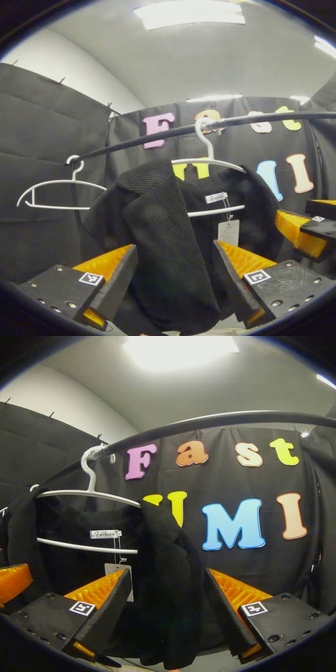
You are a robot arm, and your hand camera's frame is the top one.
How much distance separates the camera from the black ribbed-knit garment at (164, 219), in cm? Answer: Around 16.5 centimeters.
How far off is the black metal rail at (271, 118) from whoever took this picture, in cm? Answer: Around 24.0 centimeters.
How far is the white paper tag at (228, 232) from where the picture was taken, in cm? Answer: Around 27.4 centimeters.
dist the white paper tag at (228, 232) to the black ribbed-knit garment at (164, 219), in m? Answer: Around 0.194 meters.
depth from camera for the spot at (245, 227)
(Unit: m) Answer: Around 0.266 meters.
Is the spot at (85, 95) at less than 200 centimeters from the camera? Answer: Yep.
